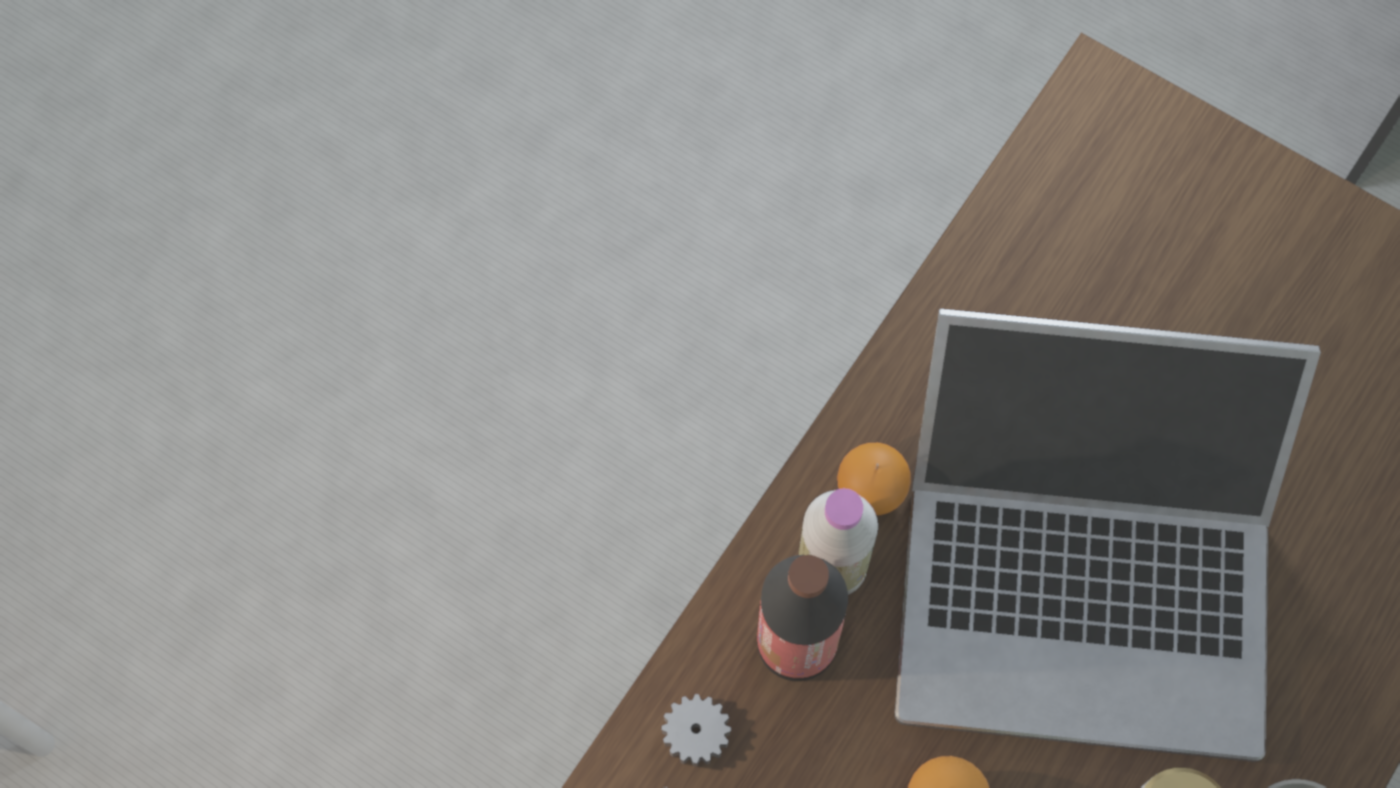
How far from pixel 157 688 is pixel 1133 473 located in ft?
3.973

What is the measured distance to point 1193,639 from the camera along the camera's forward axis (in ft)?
5.695

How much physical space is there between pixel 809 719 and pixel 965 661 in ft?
0.456

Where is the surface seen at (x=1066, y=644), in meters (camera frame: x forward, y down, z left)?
(1.736, 0.210, -0.307)

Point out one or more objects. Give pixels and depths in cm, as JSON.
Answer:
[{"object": "bottle", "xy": [801, 617], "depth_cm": 158.1}, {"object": "gear", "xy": [701, 740], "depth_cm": 170.4}]

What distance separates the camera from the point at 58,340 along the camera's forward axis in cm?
254.2

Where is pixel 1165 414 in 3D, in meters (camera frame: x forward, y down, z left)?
(1.708, 0.017, -0.384)

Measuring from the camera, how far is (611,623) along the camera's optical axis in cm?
241.4

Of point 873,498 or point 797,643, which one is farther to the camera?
point 873,498

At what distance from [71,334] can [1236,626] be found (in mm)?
1488

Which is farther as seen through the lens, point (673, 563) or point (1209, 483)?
point (673, 563)

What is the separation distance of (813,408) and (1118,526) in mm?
775

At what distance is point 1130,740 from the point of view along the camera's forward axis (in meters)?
1.707

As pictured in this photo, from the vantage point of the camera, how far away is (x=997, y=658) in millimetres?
1732

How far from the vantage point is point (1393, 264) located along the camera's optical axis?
1870mm

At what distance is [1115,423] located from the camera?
1719mm

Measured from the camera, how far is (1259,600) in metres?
1.748

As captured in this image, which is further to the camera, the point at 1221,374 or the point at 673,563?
the point at 673,563
